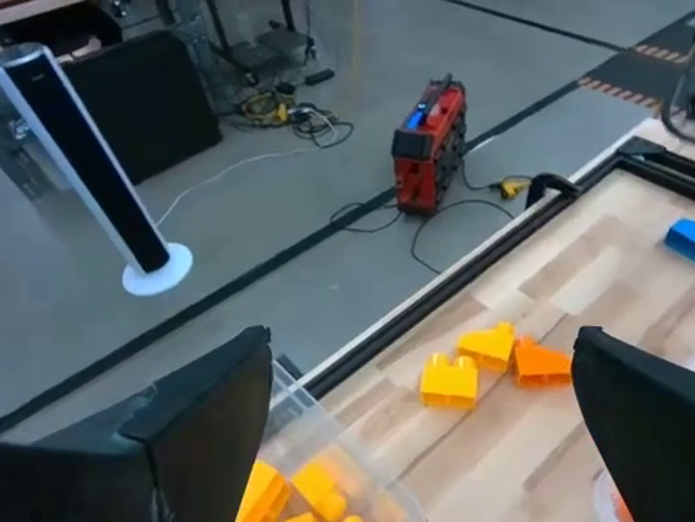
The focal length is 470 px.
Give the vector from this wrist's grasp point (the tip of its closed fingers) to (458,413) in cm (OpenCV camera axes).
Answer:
(11.2, 15.9, 43.2)

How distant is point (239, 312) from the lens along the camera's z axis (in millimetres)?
1845

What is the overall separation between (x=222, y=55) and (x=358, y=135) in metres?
1.385

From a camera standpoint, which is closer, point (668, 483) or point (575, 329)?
point (668, 483)

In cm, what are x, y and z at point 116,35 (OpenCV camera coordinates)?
(-123.2, -120.7, 260.2)

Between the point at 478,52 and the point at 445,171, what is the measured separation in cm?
155.2

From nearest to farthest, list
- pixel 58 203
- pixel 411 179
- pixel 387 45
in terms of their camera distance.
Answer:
1. pixel 411 179
2. pixel 58 203
3. pixel 387 45

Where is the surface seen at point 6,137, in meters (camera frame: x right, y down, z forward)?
(-1.781, -0.648, 2.579)

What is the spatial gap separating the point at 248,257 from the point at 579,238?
156.3 cm

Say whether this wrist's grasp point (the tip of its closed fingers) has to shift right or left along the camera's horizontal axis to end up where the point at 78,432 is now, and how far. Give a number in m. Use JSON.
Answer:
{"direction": "left", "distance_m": 0.053}

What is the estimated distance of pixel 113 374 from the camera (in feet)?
5.687

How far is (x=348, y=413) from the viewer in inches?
22.29

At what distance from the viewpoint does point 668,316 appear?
22.77 inches

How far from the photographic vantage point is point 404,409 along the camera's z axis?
0.557m

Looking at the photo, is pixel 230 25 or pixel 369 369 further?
pixel 230 25

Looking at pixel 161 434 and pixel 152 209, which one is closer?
pixel 161 434

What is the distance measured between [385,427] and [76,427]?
1.705 feet

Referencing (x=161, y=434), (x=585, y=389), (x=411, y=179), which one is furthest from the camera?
(x=411, y=179)

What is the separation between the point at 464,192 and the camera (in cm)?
212.2

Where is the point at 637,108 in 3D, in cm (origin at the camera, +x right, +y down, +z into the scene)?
(154.7, -81.5, 238.0)

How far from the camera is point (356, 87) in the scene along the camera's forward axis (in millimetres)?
2977

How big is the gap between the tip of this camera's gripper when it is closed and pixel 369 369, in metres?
0.509

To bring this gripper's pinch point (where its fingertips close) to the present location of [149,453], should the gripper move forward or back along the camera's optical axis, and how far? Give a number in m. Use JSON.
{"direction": "back", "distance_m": 0.049}

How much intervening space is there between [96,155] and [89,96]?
29.98 inches

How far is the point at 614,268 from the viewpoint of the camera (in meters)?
0.647

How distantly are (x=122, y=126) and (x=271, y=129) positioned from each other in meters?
0.774

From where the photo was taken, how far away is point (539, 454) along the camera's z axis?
19.42 inches
